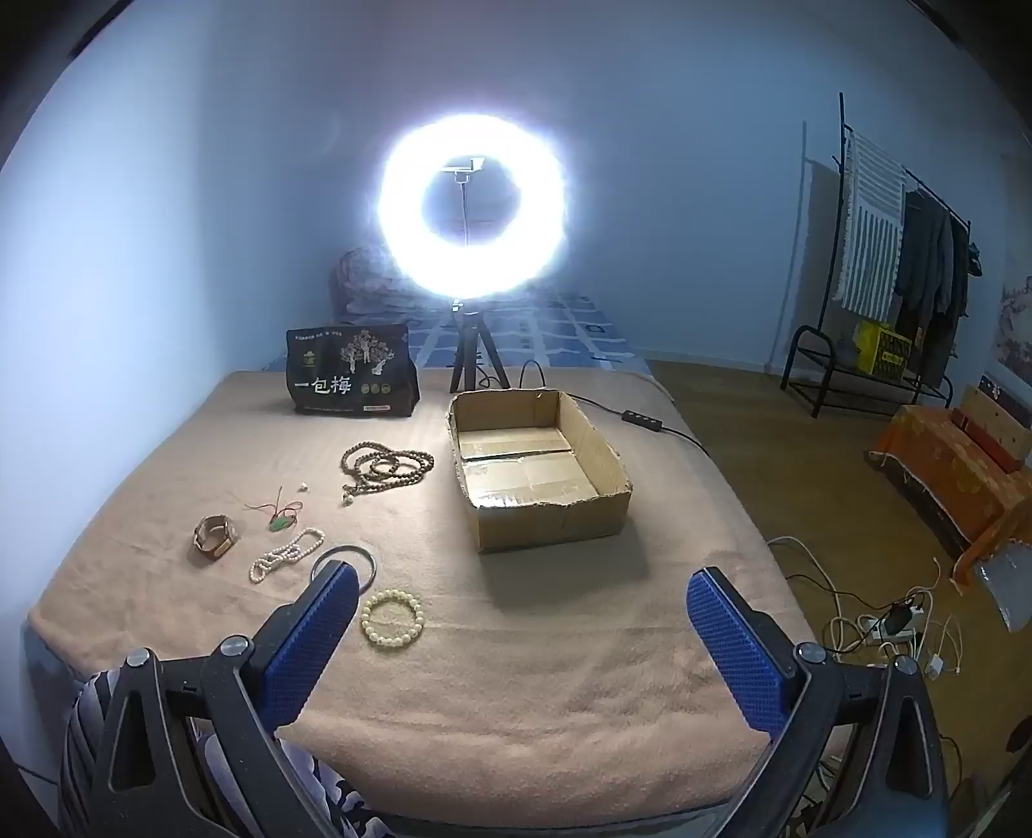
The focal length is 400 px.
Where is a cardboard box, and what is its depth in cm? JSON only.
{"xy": [539, 476], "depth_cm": 51.2}
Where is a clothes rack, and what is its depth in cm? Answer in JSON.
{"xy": [829, 361], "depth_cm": 139.9}
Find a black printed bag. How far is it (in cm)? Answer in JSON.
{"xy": [356, 370], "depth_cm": 62.2}
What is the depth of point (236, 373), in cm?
76.4
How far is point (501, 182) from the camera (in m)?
0.478
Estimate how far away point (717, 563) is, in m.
0.390
